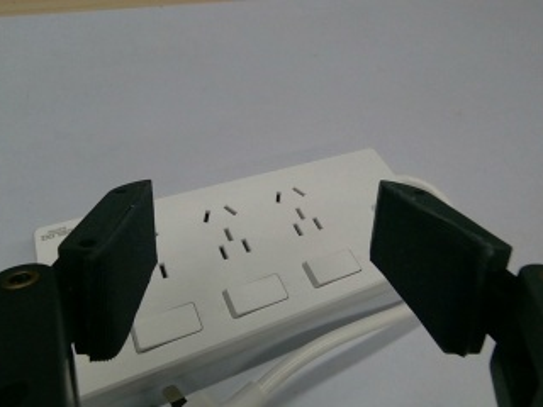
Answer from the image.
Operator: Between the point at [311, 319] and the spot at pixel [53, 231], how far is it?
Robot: That's roughly 0.137 m.
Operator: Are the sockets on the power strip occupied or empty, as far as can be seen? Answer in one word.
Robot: Empty
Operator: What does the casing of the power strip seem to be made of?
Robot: It seems to be made of plastic.
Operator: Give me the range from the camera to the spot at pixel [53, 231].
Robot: The depth is 0.175 m.
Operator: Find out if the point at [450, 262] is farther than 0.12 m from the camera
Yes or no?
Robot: no
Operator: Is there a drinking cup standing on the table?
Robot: No, there isn't
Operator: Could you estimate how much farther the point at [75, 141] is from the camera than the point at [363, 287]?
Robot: 0.051 m.
